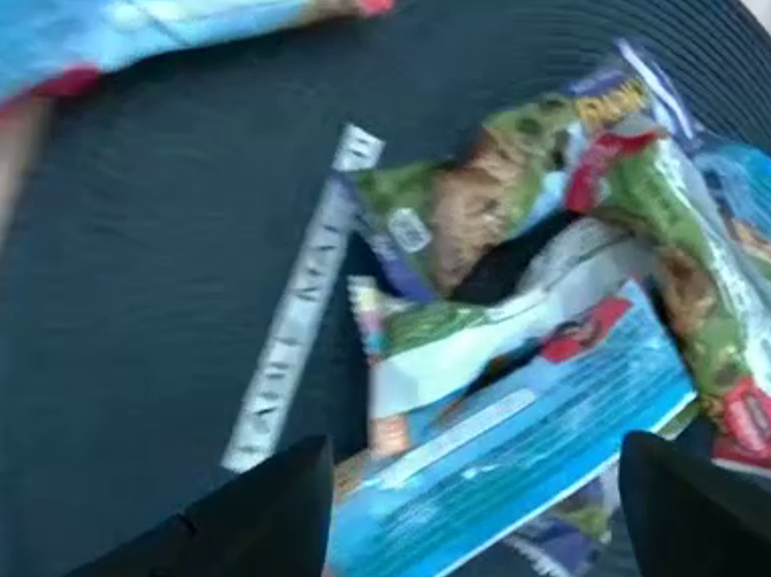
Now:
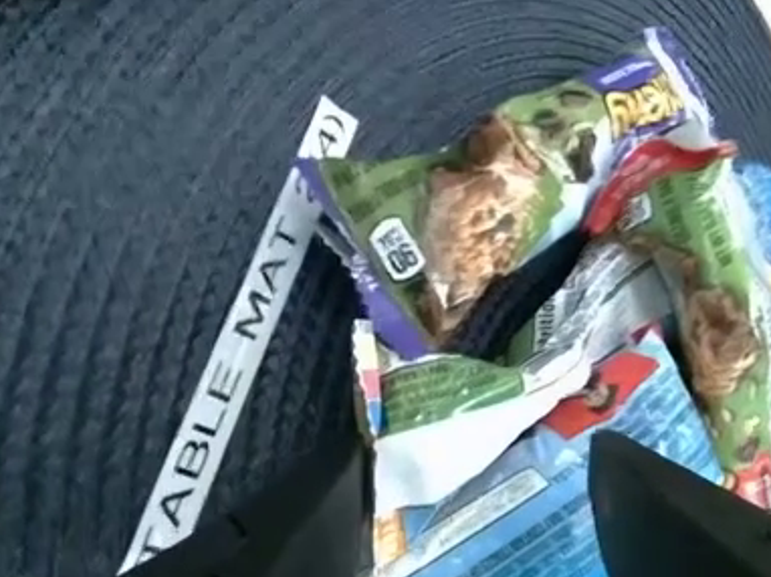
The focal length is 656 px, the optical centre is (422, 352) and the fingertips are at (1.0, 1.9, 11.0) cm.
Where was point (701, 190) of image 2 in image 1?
[645, 167]
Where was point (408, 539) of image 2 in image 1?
[412, 438]
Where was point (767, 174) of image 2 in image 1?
[748, 151]
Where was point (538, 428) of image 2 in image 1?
[533, 357]
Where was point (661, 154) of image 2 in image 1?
[612, 143]
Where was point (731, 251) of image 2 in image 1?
[678, 212]
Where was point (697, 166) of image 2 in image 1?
[639, 149]
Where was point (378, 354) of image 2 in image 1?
[376, 300]
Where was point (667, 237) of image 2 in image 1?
[625, 206]
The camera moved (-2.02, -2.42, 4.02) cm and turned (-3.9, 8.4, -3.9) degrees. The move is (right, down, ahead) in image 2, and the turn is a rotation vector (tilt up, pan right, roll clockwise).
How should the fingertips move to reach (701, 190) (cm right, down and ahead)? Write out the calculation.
Same point in image 1: (645, 167)
Lens distortion: small
With the camera's turn undone = (645, 167) rotated by (3.9, -8.4, 3.9) degrees = (559, 138)
Shift in x = 559 - 701 = -142 px
Pixels from centre = 559 - 422 = 137 px
Depth = (focal length * move right - pixels from centre * move ahead) / shift = (656 * (-2.02) - 137 * 4.02) / (-142) = (-1325.12 - 550.74) / (-142) = -1875.86 / (-142) = 13.2 cm
Right of the camera = (x - centre x) * depth / focal length = (701 - 422) * 13.2 / 656 = 5.6 cm
Down from the camera = (y - centre y) * depth / focal length = (190 - 352) * 13.2 / 656 = -3.3 cm
Offset = (right, down, depth) - fingertips = (5.6, -3.3, 13.2) - (1.0, 1.9, 11.0) = (4.6, -5.2, 2.2) cm
Between the fingers? no
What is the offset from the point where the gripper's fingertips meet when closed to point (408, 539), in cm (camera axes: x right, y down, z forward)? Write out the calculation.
Same point in image 1: (412, 438)
Lens distortion: small
With the camera's turn undone = (412, 438) rotated by (3.9, -8.4, 3.9) degrees = (311, 390)
Shift in y = 390 - 539 = -149 px
Pixels from centre = 390 - 352 = 38 px
Depth = (focal length * move down - pixels from centre * move ahead) / shift = (656 * (-2.42) - 38 * 4.02) / (-149) = (-1587.52 - 152.76) / (-149) = -1740.28 / (-149) = 11.7 cm
Right of the camera = (x - centre x) * depth / focal length = (408 - 422) * 11.7 / 656 = -0.2 cm
Down from the camera = (y - centre y) * depth / focal length = (539 - 352) * 11.7 / 656 = 3.3 cm
Offset = (right, down, depth) - fingertips = (-0.2, 3.3, 11.7) - (1.0, 1.9, 11.0) = (-1.2, 1.4, 0.7) cm
Between the fingers? maybe
